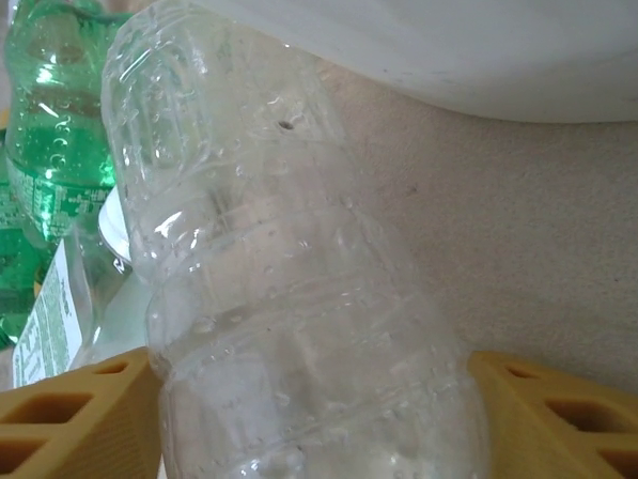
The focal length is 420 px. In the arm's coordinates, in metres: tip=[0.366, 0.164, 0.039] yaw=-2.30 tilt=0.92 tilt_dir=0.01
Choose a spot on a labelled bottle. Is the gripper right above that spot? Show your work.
Labelled bottle: at (58, 41)
Where the gripper would land: (321, 371)
Offset right in the picture: about -0.113 m
Offset up in the picture: about 0.114 m
Picture right, in the arm's axes = (cos(yaw), sin(yaw)) = (cos(-2.30), sin(-2.30)) = (-0.666, -0.746)
Picture up, in the arm's axes = (-sin(yaw), cos(yaw)) = (0.746, -0.666)
Move = offset right * picture right + offset up * picture up = -0.113 * (-0.666, -0.746) + 0.114 * (0.746, -0.666) = (0.160, 0.008) m
Target = tip + move = (0.366, 0.164) + (0.160, 0.008) = (0.526, 0.172) m
Length of the move = sqrt(0.160^2 + 0.008^2) = 0.160 m
Lined up (within 0.02 m)? 0.160 >= 0.02, so no
